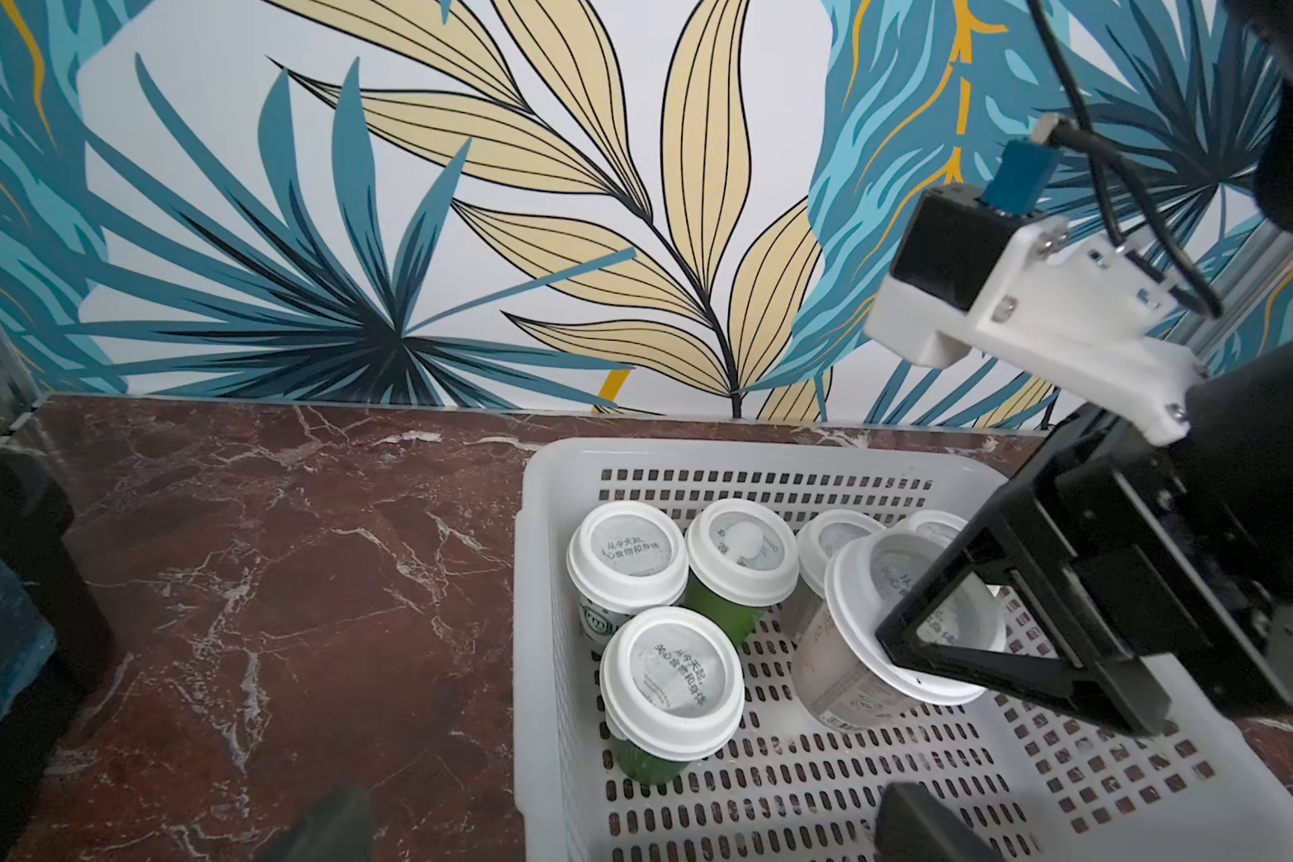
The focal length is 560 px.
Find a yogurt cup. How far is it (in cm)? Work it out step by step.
Location: (626, 544)
Endpoints: (578, 590), (678, 529)
Span in the image = sqrt((678 - 578)**2 + (590 - 529)**2) = 117 px
Actual span ~ 7.1 cm
Depth = focal length * actual span / span in the image = 560 * 7.1 / 117 = 34.0 cm
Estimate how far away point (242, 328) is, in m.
0.48
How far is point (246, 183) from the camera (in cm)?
41.2
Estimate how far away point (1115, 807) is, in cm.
30.5
